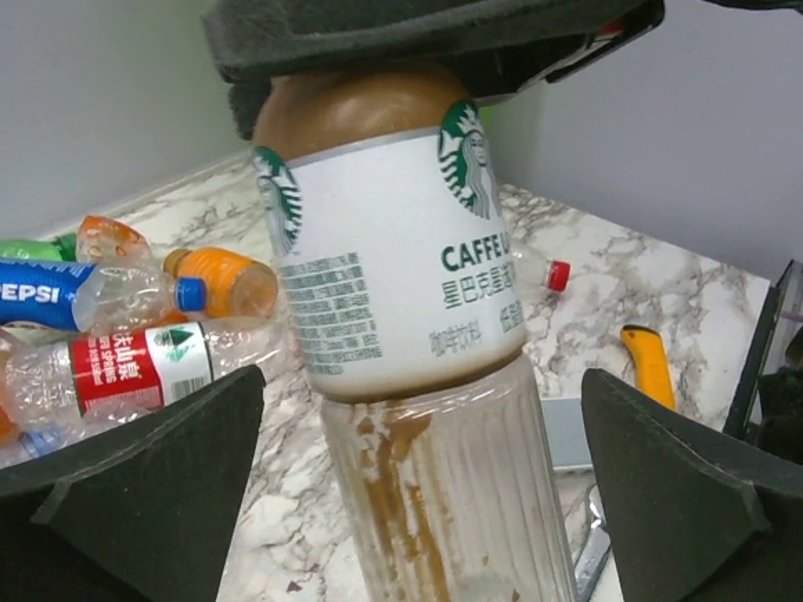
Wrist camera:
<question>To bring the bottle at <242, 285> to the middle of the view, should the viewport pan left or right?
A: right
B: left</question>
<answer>B</answer>
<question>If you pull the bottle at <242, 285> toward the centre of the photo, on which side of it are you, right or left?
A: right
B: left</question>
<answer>A</answer>
